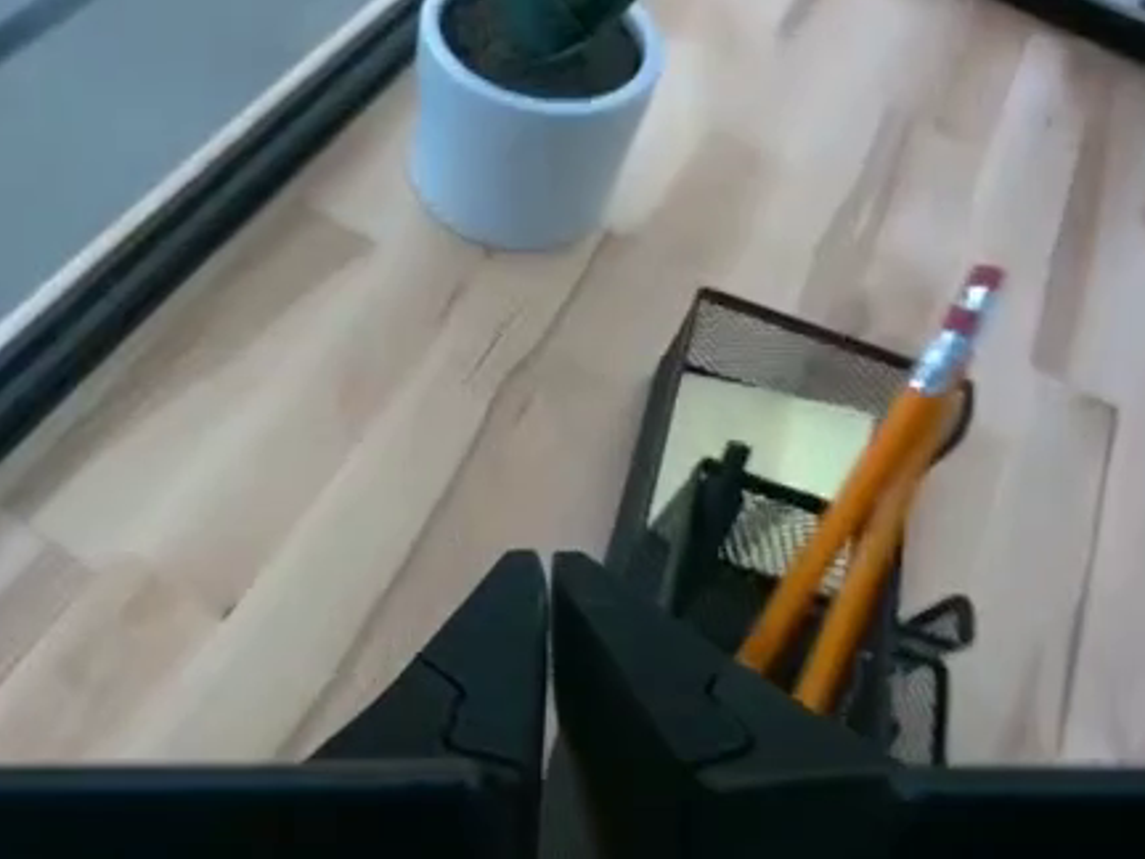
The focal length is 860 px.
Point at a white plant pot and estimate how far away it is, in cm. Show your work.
Location: (520, 155)
Edges: (421, 84), (629, 145)
Span in the image = sqrt((629 - 421)**2 + (145 - 84)**2) = 217 px
Actual span ~ 8.5 cm
Distance = focal length * actual span / span in the image = 860 * 8.5 / 217 = 33.7 cm
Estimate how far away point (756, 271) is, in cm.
38.2
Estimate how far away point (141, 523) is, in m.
0.285
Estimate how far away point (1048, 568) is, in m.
0.325
